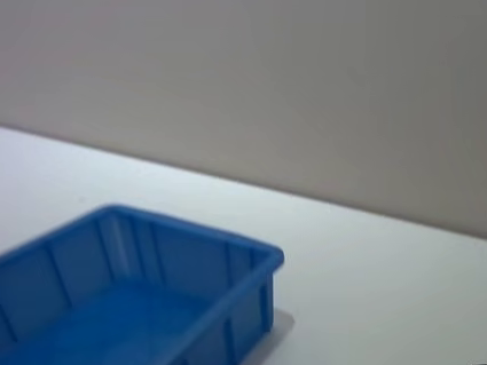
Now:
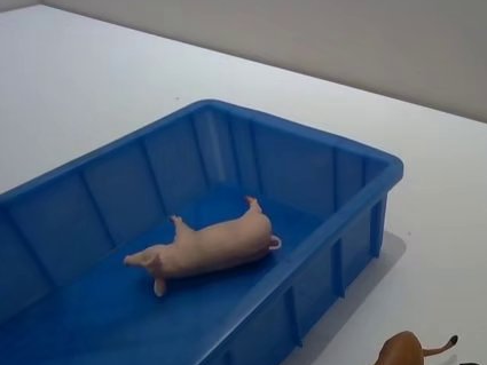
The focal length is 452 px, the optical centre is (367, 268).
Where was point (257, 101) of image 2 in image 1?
[160, 201]
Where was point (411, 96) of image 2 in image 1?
[302, 192]
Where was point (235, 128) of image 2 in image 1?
[138, 230]
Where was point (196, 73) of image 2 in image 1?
[101, 178]
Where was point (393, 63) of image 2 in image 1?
[284, 165]
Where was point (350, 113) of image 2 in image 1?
[246, 209]
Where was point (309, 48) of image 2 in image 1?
[209, 154]
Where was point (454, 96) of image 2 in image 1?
[338, 191]
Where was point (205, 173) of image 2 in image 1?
[109, 269]
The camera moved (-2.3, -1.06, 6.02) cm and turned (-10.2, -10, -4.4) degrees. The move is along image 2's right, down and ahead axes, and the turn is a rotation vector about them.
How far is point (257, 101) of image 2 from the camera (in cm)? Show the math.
Match in image 1: (160, 201)
Lens distortion: small
Without the rotation = (160, 201) rotated by (10.2, 10, 4.4) degrees = (251, 110)
Disparity in y = 110 − 101 = 9 px, too small to triangulate
Depth ≈ 49.8 cm
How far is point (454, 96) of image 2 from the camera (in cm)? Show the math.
Match in image 1: (338, 191)
Lens distortion: small
Without the rotation = (338, 191) rotated by (10.2, 10, 4.4) degrees = (427, 105)
Disparity in x = 427 − 454 = -27 px
Pixels from centre = 427 − 367 = 60 px
Depth = (focal length × move right − pixels from centre × move ahead) / disparity = (452 × (-2.3) − 60 × 6.02) / (-27) = (-1039.6 − 361.2) / (-27) = -1400.8 / (-27) = 51.9 cm
